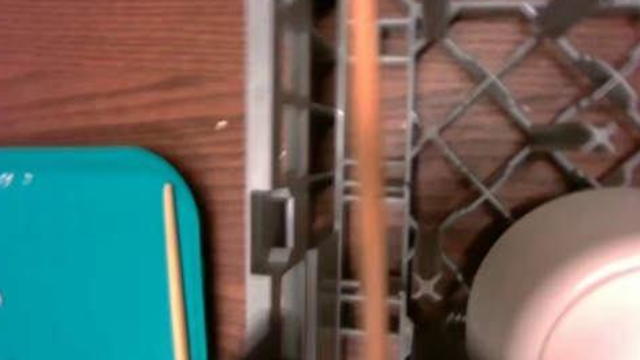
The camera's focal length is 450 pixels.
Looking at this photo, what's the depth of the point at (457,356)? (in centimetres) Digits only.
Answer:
7.2
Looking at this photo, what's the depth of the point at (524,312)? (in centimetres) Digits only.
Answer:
14.1
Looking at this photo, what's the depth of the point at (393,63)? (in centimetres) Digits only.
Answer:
22.1
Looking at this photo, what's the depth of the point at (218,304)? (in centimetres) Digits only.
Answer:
27.4
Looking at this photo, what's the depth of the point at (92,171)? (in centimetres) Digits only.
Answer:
28.4
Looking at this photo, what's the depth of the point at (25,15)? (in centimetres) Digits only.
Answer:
29.5
